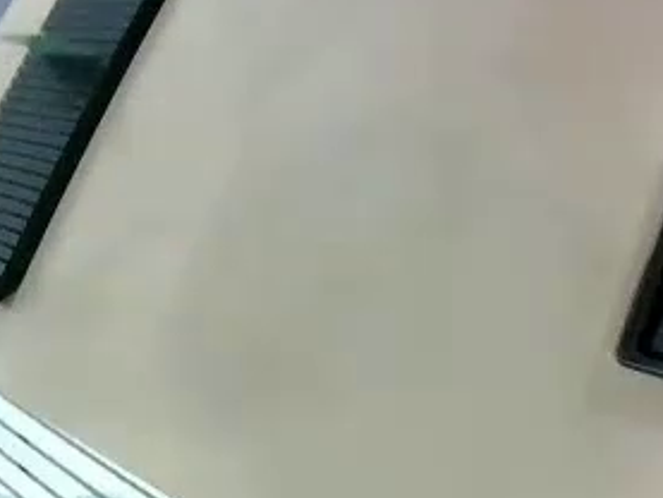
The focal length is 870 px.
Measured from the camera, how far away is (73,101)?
0.866m

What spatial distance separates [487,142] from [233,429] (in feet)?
0.915

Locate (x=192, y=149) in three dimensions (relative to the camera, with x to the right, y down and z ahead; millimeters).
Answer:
(-124, -91, 769)

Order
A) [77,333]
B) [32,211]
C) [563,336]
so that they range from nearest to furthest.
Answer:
1. [563,336]
2. [77,333]
3. [32,211]

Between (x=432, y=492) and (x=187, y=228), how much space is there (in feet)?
1.075

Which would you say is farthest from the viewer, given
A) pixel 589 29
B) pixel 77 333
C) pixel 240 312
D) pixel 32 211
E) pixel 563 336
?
pixel 32 211

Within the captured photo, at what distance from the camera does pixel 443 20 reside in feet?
2.204

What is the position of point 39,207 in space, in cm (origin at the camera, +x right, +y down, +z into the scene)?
(-29.1, -4.7, 83.0)

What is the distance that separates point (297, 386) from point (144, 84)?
395mm

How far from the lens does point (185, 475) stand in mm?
627

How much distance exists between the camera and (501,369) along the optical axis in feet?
1.742

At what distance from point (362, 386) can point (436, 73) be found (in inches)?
9.82

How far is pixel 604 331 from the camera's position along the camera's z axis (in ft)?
1.659

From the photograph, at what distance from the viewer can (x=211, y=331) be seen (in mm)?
671

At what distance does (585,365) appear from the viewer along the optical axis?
1.651 feet

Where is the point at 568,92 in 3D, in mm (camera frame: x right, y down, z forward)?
(166, -113, 586)

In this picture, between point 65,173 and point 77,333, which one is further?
point 65,173

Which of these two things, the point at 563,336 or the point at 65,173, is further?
the point at 65,173

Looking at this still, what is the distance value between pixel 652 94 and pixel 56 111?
0.604m

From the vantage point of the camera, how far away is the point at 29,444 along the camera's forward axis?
965 mm

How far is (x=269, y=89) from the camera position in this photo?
0.745 metres

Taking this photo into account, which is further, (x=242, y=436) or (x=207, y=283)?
(x=207, y=283)

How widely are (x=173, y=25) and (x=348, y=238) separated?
36.4 centimetres
